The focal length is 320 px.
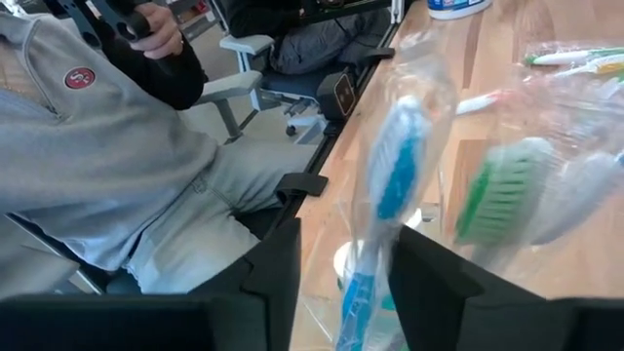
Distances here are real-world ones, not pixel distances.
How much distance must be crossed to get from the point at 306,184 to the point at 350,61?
1125 millimetres

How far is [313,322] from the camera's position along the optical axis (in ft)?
0.776

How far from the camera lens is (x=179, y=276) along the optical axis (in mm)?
594

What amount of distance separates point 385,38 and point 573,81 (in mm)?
329

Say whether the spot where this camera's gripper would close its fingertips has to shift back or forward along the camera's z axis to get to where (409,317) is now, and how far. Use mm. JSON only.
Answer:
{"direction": "back", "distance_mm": 27}

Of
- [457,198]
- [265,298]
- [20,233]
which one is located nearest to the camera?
[265,298]

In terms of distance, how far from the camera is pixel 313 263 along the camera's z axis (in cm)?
27.4

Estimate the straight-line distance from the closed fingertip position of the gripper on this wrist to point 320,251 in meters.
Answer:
0.179

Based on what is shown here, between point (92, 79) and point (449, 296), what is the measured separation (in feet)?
2.613

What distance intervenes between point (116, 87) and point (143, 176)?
204mm

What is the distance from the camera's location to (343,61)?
4.444 ft

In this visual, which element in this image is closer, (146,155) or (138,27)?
(138,27)

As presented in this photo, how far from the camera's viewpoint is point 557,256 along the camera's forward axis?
0.214 meters

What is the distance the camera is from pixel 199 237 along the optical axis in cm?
64.3

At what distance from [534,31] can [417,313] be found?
0.511 m

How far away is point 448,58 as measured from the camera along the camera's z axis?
455mm

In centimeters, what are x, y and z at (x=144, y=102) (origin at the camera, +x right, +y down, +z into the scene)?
(-37.7, -16.7, 70.9)

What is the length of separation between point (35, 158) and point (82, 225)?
0.154m

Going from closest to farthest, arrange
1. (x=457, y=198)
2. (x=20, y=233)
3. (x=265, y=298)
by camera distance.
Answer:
(x=265, y=298), (x=457, y=198), (x=20, y=233)

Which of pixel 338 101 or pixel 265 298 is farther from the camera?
pixel 338 101

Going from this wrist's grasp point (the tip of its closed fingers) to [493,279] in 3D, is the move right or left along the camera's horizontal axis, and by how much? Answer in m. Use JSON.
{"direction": "right", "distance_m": 0.027}

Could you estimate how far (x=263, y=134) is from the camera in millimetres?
2225

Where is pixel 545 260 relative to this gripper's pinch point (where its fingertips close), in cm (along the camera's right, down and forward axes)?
(14.8, 3.9, 10.5)

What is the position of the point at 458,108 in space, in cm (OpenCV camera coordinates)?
(16.7, -7.8, 36.0)

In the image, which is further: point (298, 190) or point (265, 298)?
point (298, 190)

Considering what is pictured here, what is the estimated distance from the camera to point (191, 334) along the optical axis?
1.40 inches

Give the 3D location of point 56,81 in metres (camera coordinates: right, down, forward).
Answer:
(-0.505, -0.188, 0.618)
